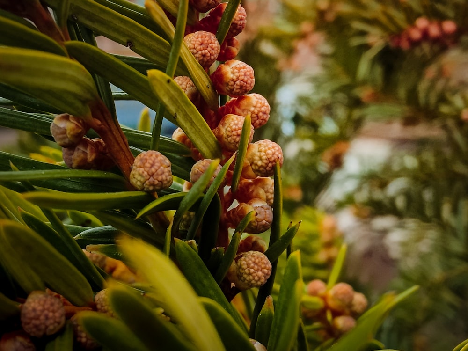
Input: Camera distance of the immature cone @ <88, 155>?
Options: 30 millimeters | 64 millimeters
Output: 64 millimeters
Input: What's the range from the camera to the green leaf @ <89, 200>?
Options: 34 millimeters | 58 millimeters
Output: 58 millimeters
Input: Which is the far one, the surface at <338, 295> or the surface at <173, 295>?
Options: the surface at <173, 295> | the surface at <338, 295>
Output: the surface at <338, 295>
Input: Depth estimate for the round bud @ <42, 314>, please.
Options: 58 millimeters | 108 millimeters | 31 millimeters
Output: 58 millimeters
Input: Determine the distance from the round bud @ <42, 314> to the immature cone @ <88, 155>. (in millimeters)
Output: 17 millimeters
